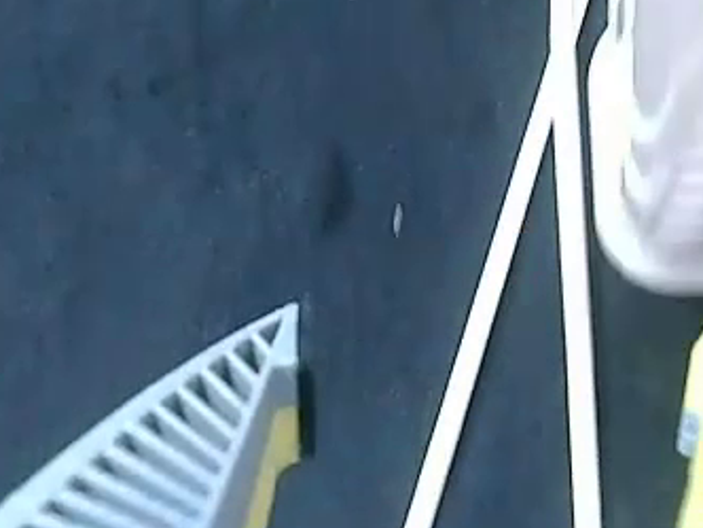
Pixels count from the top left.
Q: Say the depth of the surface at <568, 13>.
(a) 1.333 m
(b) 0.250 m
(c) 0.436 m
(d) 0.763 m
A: b
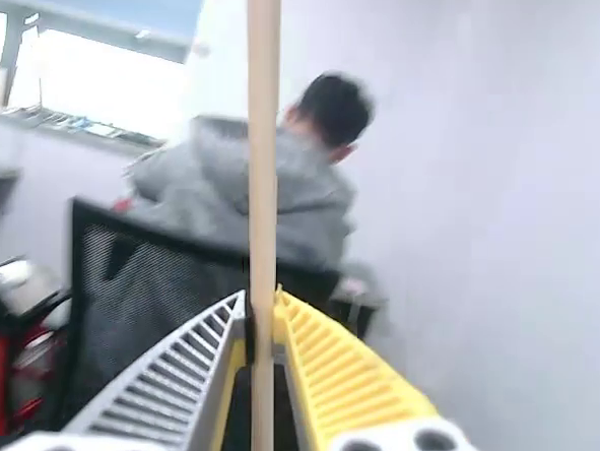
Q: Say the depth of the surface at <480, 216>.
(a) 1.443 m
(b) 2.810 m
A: a
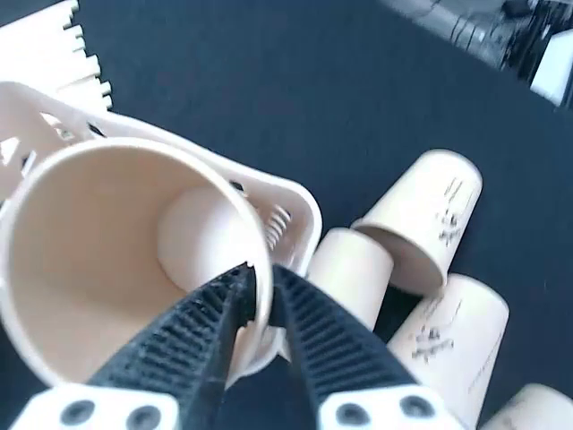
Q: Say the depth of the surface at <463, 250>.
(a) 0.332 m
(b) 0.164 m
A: a
